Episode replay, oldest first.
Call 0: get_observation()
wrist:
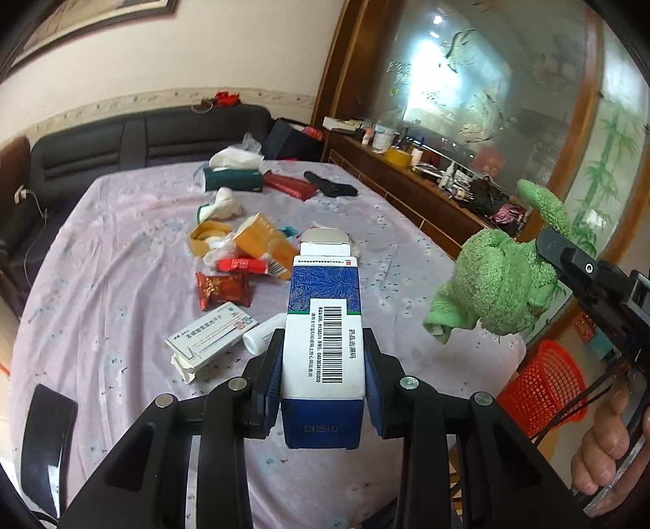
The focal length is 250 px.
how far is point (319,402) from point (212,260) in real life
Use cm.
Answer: ~30.8cm
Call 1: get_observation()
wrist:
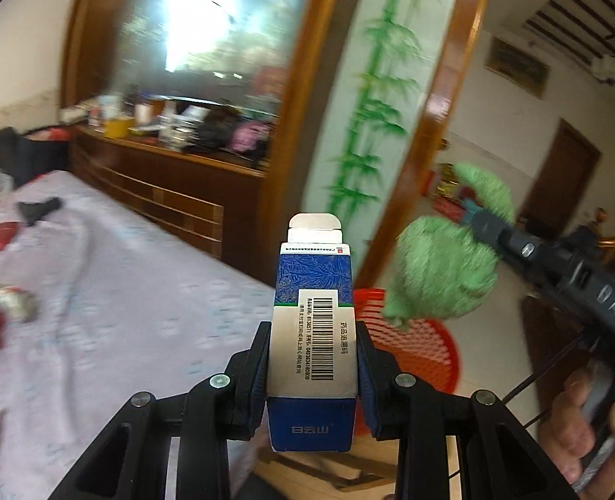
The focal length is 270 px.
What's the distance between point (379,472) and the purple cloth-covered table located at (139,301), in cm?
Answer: ~57.3cm
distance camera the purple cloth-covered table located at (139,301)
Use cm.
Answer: ~32.4cm
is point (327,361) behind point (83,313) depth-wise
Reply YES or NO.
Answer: NO
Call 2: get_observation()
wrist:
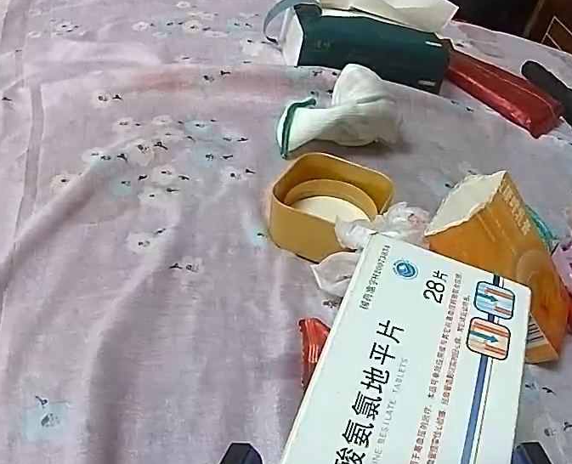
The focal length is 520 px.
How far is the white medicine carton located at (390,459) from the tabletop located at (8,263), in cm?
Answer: ~24.8cm
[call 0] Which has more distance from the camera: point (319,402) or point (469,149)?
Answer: point (469,149)
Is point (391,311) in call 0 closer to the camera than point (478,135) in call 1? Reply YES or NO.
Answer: YES
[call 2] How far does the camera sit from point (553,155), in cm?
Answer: ~46.0cm
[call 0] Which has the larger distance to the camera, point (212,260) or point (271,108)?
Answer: point (271,108)
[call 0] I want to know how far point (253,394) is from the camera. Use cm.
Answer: ~7.2cm
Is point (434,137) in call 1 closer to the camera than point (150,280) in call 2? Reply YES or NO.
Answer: NO
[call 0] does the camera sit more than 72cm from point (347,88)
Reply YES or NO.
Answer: YES
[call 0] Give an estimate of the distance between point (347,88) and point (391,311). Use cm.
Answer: ~137.9cm
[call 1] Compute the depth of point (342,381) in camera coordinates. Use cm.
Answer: ~9.2cm
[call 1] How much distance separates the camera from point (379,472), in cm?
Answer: ~41.7cm
